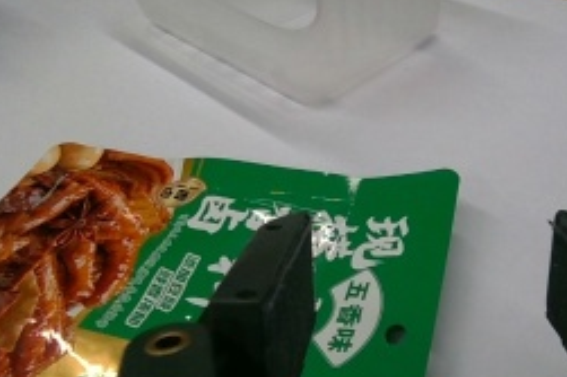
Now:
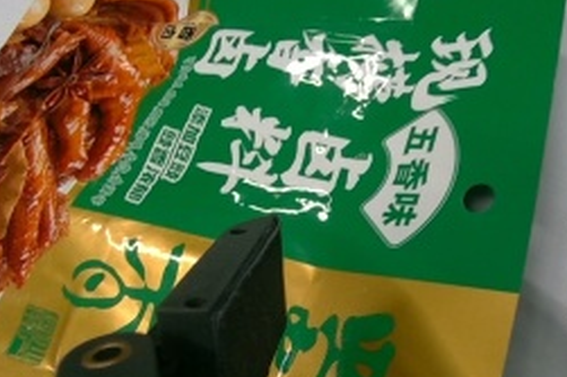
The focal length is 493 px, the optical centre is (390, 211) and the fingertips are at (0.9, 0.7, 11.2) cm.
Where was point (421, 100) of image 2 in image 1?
[358, 261]
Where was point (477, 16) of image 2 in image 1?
[398, 206]
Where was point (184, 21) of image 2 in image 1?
[177, 184]
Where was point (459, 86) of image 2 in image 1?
[385, 255]
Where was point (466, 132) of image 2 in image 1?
[388, 287]
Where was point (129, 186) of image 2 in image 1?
[129, 313]
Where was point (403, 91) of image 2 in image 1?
[345, 254]
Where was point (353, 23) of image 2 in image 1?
[310, 200]
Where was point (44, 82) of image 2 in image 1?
[55, 223]
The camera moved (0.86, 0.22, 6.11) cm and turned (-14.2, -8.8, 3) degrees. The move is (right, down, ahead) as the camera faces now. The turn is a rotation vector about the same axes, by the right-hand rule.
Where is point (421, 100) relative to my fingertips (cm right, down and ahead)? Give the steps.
Same point in image 1: (358, 261)
Lens distortion: small
Without the rotation = (358, 261) rotated by (14.2, 8.8, -3) degrees = (434, 138)
Parallax in y = 138 - 100 = 38 px
Pixels from centre = 138 - 211 = -73 px
Depth = (focal length * move down - pixels from centre * move ahead) / parallax = (493 * 0.22 - (-73) * 6.11) / 38 = (108.46 - (-446.03)) / 38 = 554.49 / 38 = 14.6 cm
Right of the camera = (x - centre x) * depth / focal length = (421 - 390) * 14.6 / 493 = 0.9 cm
Down from the camera = (y - centre y) * depth / focal length = (100 - 211) * 14.6 / 493 = -3.3 cm
From the fingertips = (right, down, depth) - fingertips = (0.9, -3.3, 14.6) - (0.9, 0.7, 11.2) = (0.0, -4.0, 3.4) cm
Between the fingers? no
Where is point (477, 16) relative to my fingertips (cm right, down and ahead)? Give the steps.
Same point in image 1: (398, 206)
Lens distortion: small
Without the rotation = (398, 206) rotated by (14.2, 8.8, -3) degrees = (473, 77)
Parallax in y = 77 - 16 = 61 px
Pixels from centre = 77 - 211 = -134 px
Depth = (focal length * move down - pixels from centre * move ahead) / parallax = (493 * 0.22 - (-134) * 6.11) / 61 = (108.46 - (-818.74)) / 61 = 927.2 / 61 = 15.2 cm
Right of the camera = (x - centre x) * depth / focal length = (477 - 390) * 15.2 / 493 = 2.7 cm
Down from the camera = (y - centre y) * depth / focal length = (16 - 211) * 15.2 / 493 = -6.0 cm
From the fingertips = (right, down, depth) - fingertips = (2.7, -6.0, 15.2) - (0.9, 0.7, 11.2) = (1.8, -6.7, 4.0) cm
Between the fingers? no
